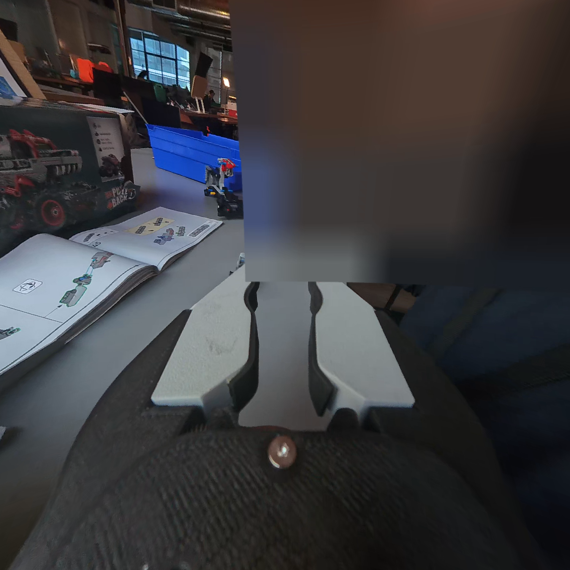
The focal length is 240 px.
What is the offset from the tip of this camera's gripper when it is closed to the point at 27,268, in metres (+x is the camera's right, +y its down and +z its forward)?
(-0.251, -0.001, 0.081)

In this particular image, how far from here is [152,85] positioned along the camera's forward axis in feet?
10.594

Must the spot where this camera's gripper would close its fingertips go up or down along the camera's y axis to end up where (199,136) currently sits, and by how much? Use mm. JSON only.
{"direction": "up", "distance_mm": 470}

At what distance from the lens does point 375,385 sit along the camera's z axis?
0.067 m

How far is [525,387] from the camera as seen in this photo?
6.67 inches

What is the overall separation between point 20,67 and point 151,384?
23.22 inches

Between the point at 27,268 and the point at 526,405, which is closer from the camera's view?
the point at 526,405

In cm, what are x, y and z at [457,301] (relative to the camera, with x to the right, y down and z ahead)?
(18.0, 1.7, 24.9)

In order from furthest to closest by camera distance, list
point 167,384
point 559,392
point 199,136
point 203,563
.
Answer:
point 199,136
point 559,392
point 167,384
point 203,563

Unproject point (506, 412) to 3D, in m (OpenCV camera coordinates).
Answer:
(0.161, 0.093, 0.173)

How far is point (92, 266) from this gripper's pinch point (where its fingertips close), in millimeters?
214

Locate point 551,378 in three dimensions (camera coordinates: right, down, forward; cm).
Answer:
(17.6, 6.2, 15.8)

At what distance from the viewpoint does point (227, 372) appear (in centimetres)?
7.0

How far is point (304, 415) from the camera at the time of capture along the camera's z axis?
18.2cm

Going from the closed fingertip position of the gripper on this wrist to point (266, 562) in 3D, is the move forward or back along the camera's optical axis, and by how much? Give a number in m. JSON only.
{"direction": "back", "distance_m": 0.115}

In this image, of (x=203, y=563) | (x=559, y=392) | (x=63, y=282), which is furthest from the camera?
(x=63, y=282)

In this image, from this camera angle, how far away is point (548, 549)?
0.129m

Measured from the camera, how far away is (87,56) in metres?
4.679

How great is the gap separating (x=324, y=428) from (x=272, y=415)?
0.040 m

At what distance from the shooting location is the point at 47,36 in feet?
14.089

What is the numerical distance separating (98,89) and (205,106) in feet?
6.468

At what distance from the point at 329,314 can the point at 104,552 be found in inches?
3.03

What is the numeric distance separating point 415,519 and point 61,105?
48.1 centimetres

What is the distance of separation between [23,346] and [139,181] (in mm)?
496

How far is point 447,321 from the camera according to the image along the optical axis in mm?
250

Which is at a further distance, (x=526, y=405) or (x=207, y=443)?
(x=526, y=405)
